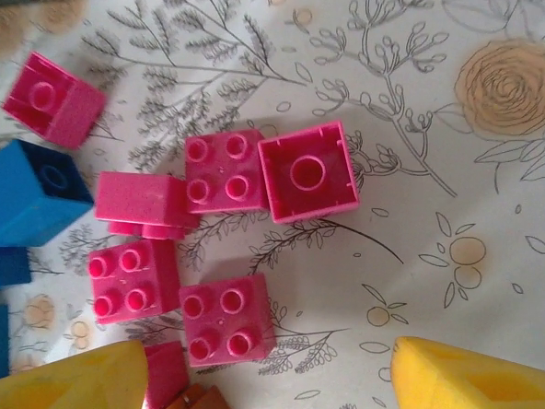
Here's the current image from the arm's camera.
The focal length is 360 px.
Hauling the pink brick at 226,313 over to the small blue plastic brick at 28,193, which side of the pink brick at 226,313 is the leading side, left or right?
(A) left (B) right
(A)
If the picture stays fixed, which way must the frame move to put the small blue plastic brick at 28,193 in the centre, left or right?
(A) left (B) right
(A)
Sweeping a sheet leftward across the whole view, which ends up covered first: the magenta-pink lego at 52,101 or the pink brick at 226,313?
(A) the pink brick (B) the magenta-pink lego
(A)
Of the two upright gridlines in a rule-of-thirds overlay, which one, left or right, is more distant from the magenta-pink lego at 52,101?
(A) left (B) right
(B)
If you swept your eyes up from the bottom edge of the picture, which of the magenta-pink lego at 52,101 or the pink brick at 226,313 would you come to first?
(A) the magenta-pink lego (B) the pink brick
(B)
